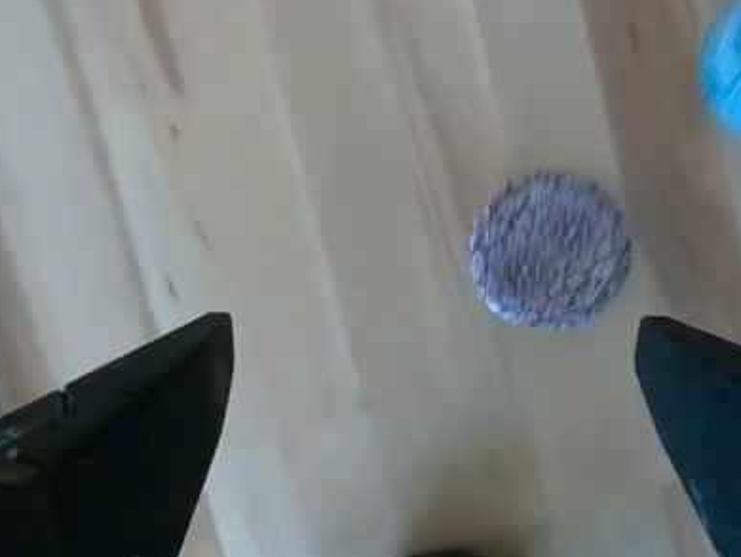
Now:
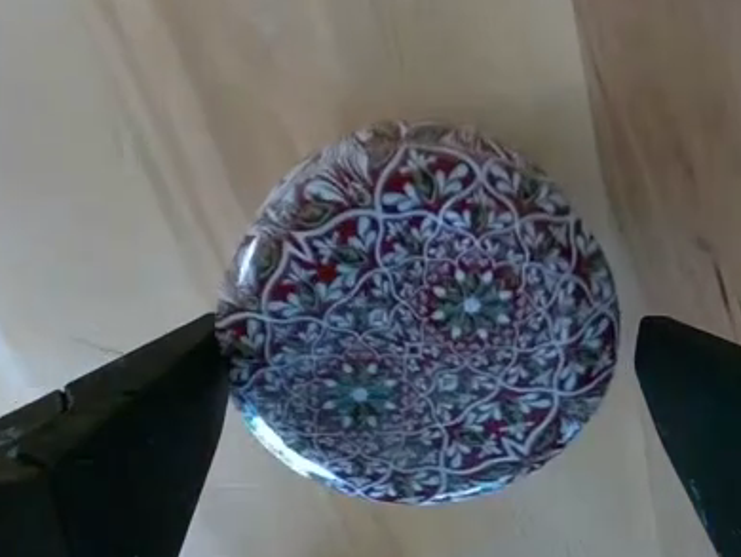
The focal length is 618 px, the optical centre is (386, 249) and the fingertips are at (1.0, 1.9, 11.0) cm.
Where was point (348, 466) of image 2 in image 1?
[518, 303]
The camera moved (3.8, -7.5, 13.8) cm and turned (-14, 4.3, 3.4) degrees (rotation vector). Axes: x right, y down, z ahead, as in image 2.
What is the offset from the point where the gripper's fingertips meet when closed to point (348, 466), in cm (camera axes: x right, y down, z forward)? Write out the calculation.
Same point in image 1: (518, 303)
Lens distortion: small
Without the rotation = (518, 303) rotated by (14, -4.3, -3.4) degrees = (470, 145)
Shift in y = 145 - 466 = -321 px
Pixels from centre = 145 - 249 = -104 px
Depth = (focal length × move down - pixels from centre × move ahead) / shift = (618 × (-7.5) - (-104) × 13.8) / (-321) = (-4635 - (-1435.2)) / (-321) = -3199.8 / (-321) = 10.0 cm
Right of the camera = (x - centre x) × depth / focal length = (348 - 386) × 10.0 / 618 = -0.6 cm
Down from the camera = (y - centre y) × depth / focal length = (466 - 249) × 10.0 / 618 = 3.5 cm
From the fingertips = (right, down, depth) - fingertips = (-0.6, 3.5, 10.0) - (1.0, 1.9, 11.0) = (-1.6, 1.6, -1.0) cm
Would the fingertips close on that exact spot? maybe
